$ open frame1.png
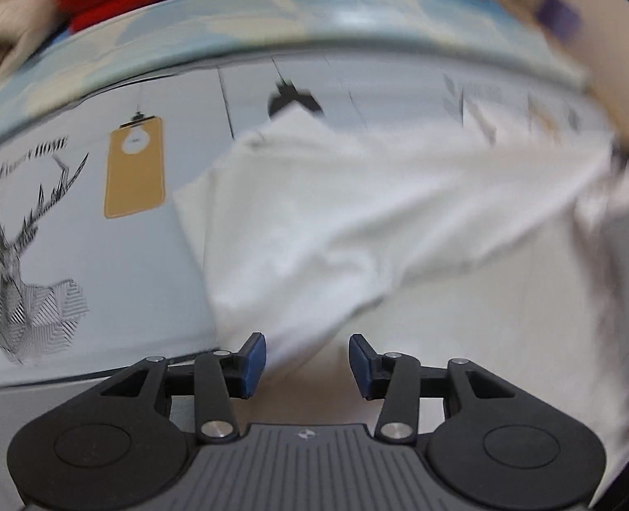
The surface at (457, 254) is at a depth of 23.9 cm.
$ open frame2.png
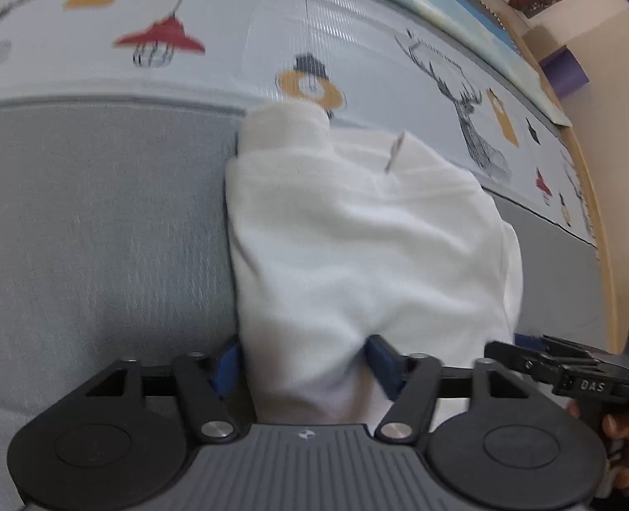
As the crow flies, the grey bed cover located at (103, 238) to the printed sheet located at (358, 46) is 30.5 cm.
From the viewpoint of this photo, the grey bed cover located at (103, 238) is 13.4 cm away.
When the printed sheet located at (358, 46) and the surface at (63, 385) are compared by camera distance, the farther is the printed sheet located at (358, 46).
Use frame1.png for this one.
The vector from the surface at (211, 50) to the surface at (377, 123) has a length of 23.2 cm.
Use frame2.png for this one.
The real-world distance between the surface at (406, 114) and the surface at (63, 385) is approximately 34.8 cm.
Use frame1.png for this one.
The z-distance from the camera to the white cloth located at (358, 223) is 23.2 cm.
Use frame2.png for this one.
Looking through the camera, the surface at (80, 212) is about 13.0 cm away.
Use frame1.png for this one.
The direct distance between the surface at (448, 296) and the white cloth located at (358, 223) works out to 9.0 cm.
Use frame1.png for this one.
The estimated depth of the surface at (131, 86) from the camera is 27.9 cm.
